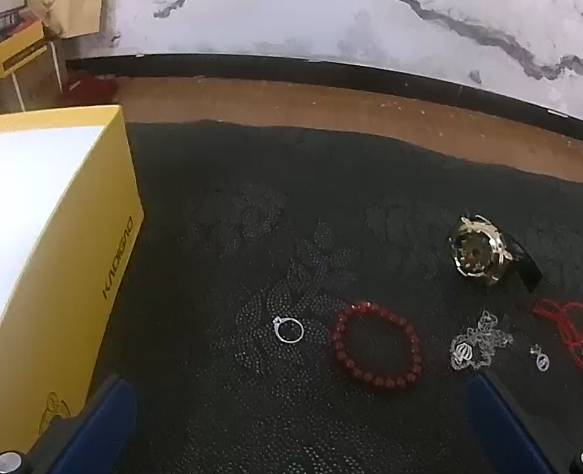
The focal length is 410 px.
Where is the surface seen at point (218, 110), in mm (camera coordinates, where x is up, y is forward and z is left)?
(447, 1370, 257)

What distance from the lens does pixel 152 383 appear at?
0.776 feet

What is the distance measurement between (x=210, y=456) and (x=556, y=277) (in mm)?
333

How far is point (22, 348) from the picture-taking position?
0.152m

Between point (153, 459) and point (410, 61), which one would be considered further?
point (410, 61)

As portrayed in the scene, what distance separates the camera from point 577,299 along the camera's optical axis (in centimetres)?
30.7

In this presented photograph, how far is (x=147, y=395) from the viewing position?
0.756ft

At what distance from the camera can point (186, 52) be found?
1.478 m

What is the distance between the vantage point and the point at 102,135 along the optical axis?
23.3 centimetres

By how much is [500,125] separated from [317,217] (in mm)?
1491

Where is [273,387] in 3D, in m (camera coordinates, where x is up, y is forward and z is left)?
(-0.094, 0.243, 0.011)

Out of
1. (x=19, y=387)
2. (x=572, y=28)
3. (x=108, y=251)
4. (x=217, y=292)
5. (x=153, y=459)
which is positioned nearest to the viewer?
(x=19, y=387)

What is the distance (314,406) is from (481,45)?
5.200 feet

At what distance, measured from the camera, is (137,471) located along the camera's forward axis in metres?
0.195

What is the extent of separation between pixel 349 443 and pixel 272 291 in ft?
0.405

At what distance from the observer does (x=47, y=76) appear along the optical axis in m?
1.204

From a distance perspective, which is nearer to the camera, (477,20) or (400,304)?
(400,304)
